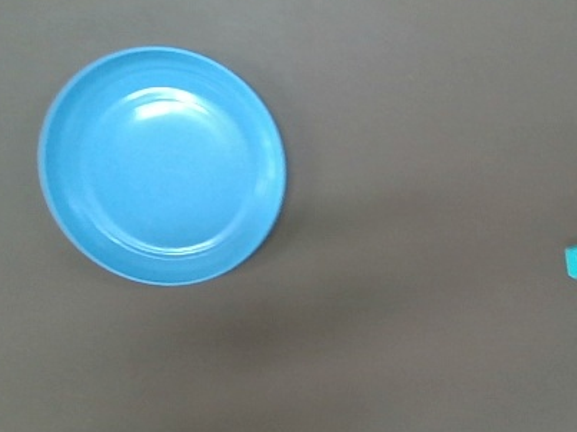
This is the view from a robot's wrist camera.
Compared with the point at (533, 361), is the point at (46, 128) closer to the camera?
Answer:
Yes
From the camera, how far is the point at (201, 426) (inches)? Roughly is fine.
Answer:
Around 21 inches
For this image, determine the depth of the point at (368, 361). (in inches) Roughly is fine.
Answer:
Around 21 inches
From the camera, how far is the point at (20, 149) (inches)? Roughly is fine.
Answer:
Around 19 inches
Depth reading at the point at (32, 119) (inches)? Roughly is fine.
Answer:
Around 19 inches
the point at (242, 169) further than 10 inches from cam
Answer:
Yes
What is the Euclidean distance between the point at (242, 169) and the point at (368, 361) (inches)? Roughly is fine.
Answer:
Around 9 inches
